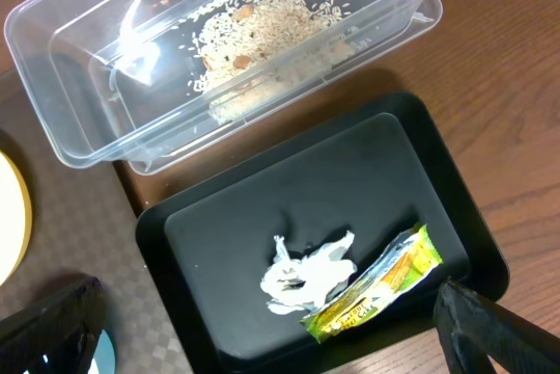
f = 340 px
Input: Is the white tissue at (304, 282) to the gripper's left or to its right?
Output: Right.
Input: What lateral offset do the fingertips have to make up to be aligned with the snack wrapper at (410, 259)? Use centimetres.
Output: Right 12.3 centimetres.
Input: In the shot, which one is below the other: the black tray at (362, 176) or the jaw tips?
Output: The jaw tips.
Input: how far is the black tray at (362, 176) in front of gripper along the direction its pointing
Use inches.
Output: Approx. 8.4 inches.
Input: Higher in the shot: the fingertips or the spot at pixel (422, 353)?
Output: The fingertips.
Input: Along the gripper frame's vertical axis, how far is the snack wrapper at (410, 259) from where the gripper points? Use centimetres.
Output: Down 10.5 centimetres.
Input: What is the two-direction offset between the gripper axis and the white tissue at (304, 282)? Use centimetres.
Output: Right 3.4 centimetres; down 13.2 centimetres.
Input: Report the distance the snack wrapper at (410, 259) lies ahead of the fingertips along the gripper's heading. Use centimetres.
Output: Approx. 16.4 centimetres.
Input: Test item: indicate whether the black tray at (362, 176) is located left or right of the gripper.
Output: Right.
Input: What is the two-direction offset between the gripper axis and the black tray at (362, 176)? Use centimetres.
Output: Right 8.8 centimetres; down 4.9 centimetres.
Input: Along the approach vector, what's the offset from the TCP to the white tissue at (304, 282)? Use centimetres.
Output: Approx. 16.7 centimetres.
